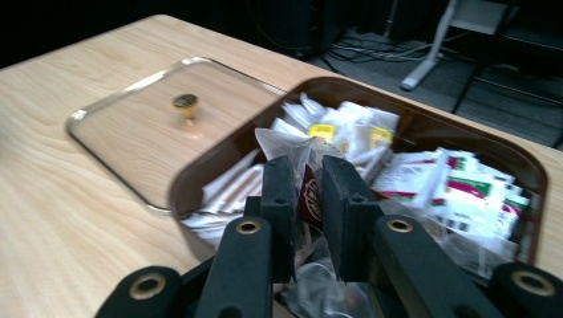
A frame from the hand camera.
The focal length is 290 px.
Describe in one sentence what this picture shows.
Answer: A dark gripper is holding a small packet over a brown container of assorted sachets on a light wooden table, with a clear lid with a gold knob lying beside it.
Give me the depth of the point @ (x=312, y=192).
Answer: That's 0.113 meters.
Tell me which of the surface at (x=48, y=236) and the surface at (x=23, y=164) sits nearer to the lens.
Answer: Closer: the surface at (x=48, y=236)
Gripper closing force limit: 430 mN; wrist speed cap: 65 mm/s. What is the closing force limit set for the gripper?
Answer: 430 mN
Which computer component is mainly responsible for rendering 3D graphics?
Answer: The graphics processor (GPU)
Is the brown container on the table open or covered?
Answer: Open
